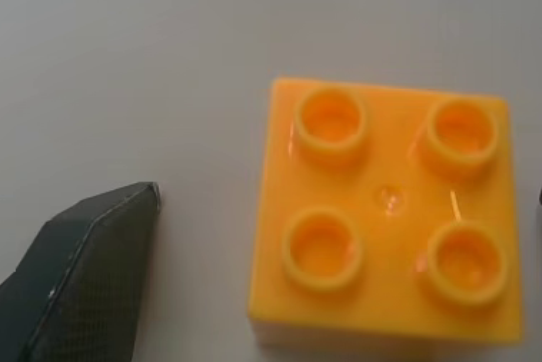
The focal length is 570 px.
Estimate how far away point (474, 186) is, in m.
0.080
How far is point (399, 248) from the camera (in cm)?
7.7
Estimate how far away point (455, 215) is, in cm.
7.8
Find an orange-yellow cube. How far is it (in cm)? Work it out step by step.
Location: (389, 231)
Edges: (258, 208), (514, 233)
Span in pixels = √((514 - 258)² + (233 - 208)²) = 257 px
Physical span ≈ 3.5 cm
Depth = focal length · physical span / span in pixels = 570 · 3.5 / 257 = 7.8 cm
